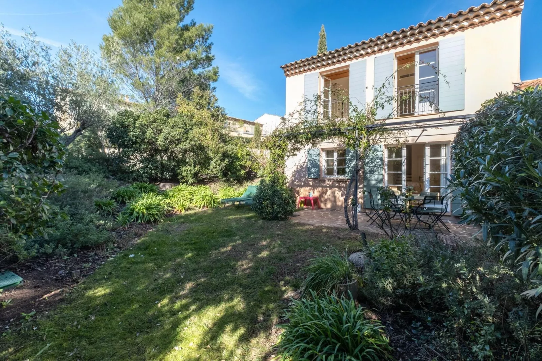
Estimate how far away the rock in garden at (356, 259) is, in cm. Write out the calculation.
Edge pixels: (348, 259), (366, 259)
Real size ≈ 25.6 cm
Size in pixels = 366 − 348 = 18 px
Focal length ≈ 240 px
Depth = focal length × real size / size in pixels = 240 × 25.6 / 18 = 341.3 cm
